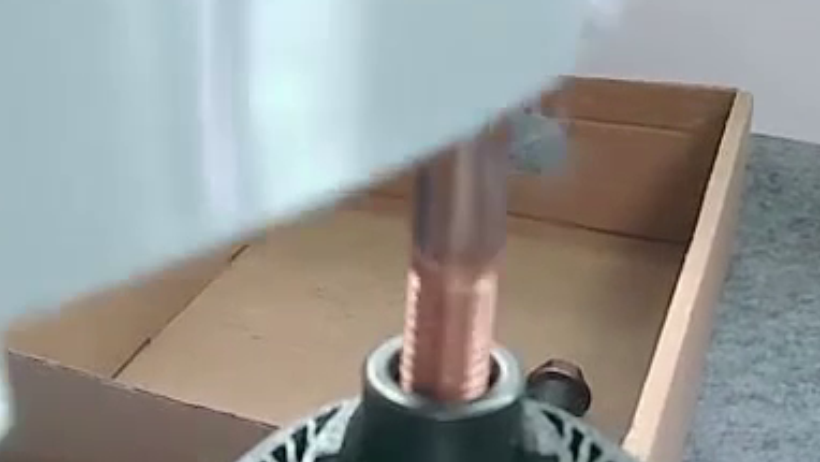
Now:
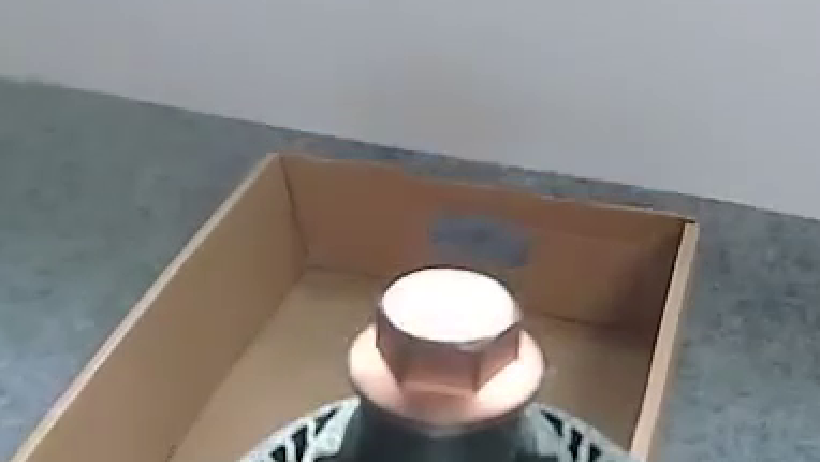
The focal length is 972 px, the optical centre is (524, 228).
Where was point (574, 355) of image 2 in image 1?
[598, 267]
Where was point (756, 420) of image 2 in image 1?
out of view
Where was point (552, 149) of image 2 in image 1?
hidden
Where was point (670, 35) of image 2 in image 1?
out of view
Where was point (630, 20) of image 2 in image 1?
out of view
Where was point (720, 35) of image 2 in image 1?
out of view
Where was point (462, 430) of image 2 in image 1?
moved
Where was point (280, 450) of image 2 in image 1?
on the gripper
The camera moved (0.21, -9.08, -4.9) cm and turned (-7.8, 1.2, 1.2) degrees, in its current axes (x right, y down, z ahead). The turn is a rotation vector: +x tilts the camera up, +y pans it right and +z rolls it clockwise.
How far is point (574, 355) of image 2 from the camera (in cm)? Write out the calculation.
Same point in image 1: (598, 267)
Lens distortion: small
With the camera's turn undone = (598, 267) rotated by (7.8, -1.2, -1.2) degrees = (577, 133)
Parallax in y = 133 - 355 = -222 px
Pixels from centre = 133 - 228 = -95 px
Depth = (focal length * move down - pixels from centre * move ahead) / parallax = (972 * (-9.08) - (-95) * (-4.9)) / (-222) = (-8825.76 - 465.5) / (-222) = -9291.26 / (-222) = 41.9 cm
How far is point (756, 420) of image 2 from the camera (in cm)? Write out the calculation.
Same point in image 1: out of view, so can't triangulate
Estimated depth: about 38.7 cm
